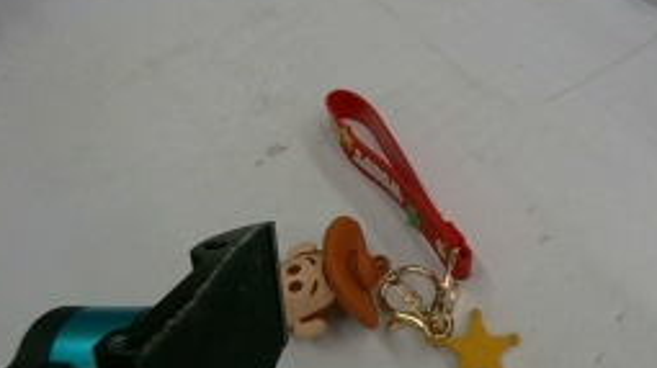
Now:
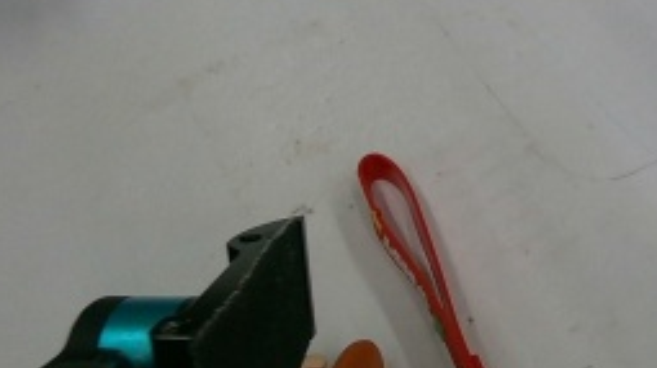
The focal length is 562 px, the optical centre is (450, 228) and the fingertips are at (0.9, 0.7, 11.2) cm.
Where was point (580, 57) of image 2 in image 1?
[505, 18]
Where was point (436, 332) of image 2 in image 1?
[409, 224]
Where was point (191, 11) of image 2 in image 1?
[153, 9]
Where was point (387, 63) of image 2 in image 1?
[339, 33]
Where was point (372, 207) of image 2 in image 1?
[342, 129]
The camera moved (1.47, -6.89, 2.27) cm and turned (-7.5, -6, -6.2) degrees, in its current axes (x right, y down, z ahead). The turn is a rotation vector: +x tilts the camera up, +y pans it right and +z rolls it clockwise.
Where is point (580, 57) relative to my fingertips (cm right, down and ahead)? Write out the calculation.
Same point in image 1: (505, 18)
Lens distortion: small
Corrected for the turn = (505, 18) rotated by (7.5, 6, 6.2) degrees = (599, -64)
Shift in y = -64 − 57 = -121 px
Pixels from centre = -64 − 228 = -292 px
Depth = (focal length × move down − pixels from centre × move ahead) ÷ shift = (562 × (-6.89) − (-292) × 2.27) ÷ (-121) = (-3872.18 − (-662.84)) ÷ (-121) = -3209.34 ÷ (-121) = 26.5 cm
Right of the camera = (x − centre x) × depth ÷ focal length = (580 − 450) × 26.5 ÷ 562 = 6.1 cm
Down from the camera = (y − centre y) × depth ÷ focal length = (57 − 228) × 26.5 ÷ 562 = -8.1 cm
From the fingertips = (right, down, depth) − fingertips = (6.1, -8.1, 26.5) − (0.9, 0.7, 11.2) = (5.2, -8.8, 15.3) cm
Between the fingers? no
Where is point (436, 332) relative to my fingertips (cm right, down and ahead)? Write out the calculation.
Same point in image 1: (409, 224)
Lens distortion: small
Corrected for the turn = (409, 224) rotated by (7.5, 6, 6.2) degrees = (472, 149)
Shift in y = 149 − 332 = -183 px
Pixels from centre = 149 − 228 = -79 px
Depth = (focal length × move down − pixels from centre × move ahead) ÷ shift = (562 × (-6.89) − (-79) × 2.27) ÷ (-183) = (-3872.18 − (-179.33)) ÷ (-183) = -3692.85 ÷ (-183) = 20.2 cm
Right of the camera = (x − centre x) × depth ÷ focal length = (436 − 450) × 20.2 ÷ 562 = -0.5 cm
Down from the camera = (y − centre y) × depth ÷ focal length = (332 − 228) × 20.2 ÷ 562 = 3.7 cm
From the fingertips = (right, down, depth) − fingertips = (-0.5, 3.7, 20.2) − (0.9, 0.7, 11.2) = (-1.4, 3.0, 9.0) cm
Between the fingers? no
